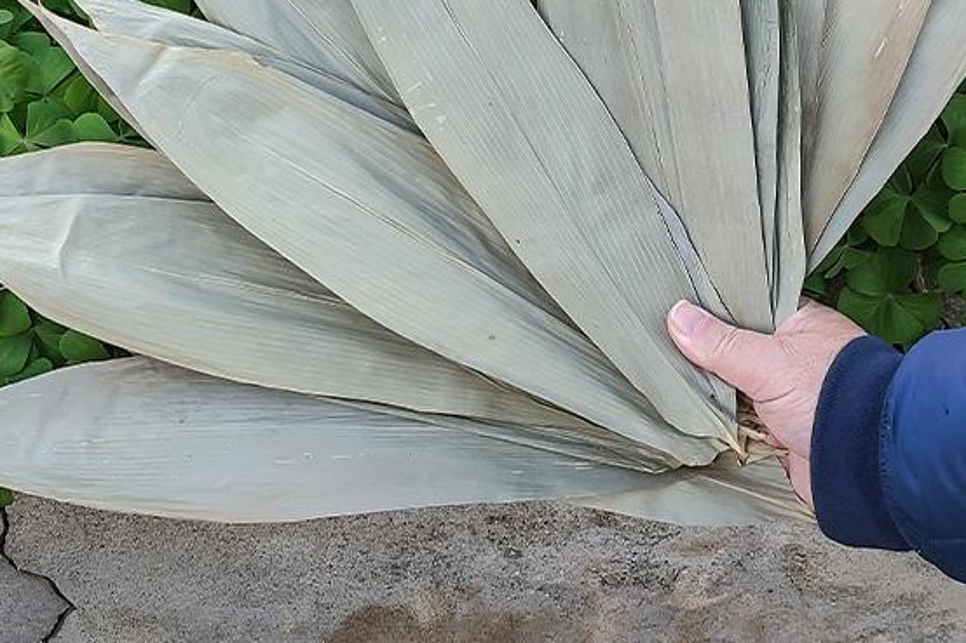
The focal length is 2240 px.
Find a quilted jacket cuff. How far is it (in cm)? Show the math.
Pixel: (855, 446)
Opposite edges: (851, 544), (857, 338)
Size in pixels = √((857 - 851)² + (544 - 338)²) = 206 px
Real size ≈ 10.5 cm
Depth = focal length · real size / size in pixels = 2240 · 10.5 / 206 = 114.2 cm
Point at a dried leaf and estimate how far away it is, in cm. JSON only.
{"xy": [508, 107], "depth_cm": 116.8}
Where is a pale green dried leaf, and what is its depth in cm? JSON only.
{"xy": [208, 304], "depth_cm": 116.9}
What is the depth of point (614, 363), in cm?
115.6
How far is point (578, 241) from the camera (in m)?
1.153
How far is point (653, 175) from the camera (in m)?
1.185
